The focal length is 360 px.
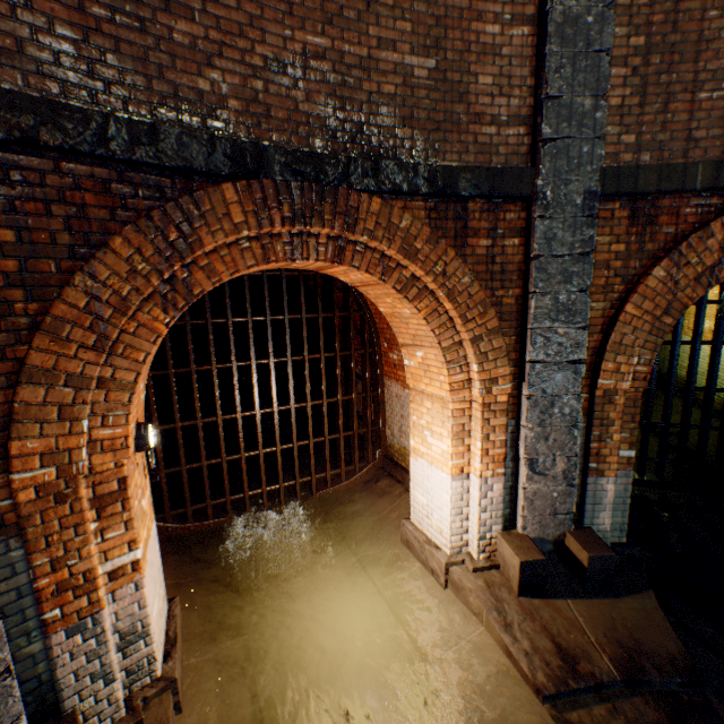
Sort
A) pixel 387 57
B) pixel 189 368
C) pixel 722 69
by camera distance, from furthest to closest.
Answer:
pixel 189 368
pixel 722 69
pixel 387 57

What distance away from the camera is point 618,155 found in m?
3.91

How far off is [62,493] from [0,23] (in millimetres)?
2949

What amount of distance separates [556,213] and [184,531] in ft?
22.4

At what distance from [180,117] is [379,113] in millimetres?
1780

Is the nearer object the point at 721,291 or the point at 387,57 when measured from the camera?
the point at 387,57

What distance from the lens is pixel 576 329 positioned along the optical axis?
4.05 meters

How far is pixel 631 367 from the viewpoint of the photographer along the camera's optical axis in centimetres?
419

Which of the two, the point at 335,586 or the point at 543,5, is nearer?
the point at 543,5

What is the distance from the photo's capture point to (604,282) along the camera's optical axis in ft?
13.6

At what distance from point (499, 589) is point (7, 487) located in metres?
4.69

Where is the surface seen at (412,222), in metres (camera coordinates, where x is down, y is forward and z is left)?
(-1.39, 3.59, -0.50)

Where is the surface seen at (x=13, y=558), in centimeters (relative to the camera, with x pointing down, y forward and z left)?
(133, 245, 236)

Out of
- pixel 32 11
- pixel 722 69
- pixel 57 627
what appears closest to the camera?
pixel 32 11

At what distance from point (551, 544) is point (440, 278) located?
359cm

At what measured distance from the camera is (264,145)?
300cm

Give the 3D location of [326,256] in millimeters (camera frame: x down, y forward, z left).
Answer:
(-1026, 3512, 346)

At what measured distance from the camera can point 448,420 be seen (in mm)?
4352

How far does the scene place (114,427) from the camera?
2.78m

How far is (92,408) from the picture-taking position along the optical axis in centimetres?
266

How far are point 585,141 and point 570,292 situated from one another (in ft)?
4.96

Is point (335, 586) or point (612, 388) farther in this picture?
point (335, 586)

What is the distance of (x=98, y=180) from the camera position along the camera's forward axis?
2.53 m
